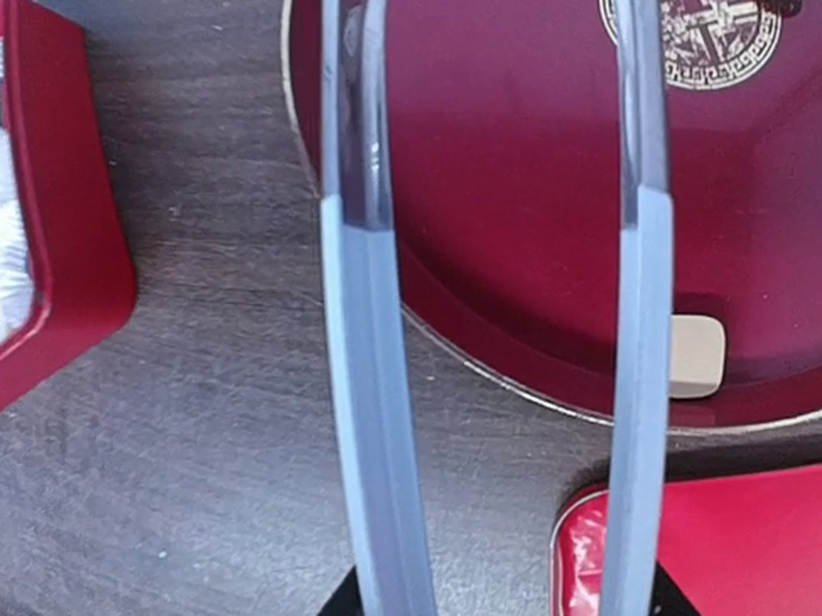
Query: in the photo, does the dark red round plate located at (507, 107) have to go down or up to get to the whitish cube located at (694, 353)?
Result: down
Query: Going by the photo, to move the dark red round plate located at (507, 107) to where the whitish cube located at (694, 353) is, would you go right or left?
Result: right
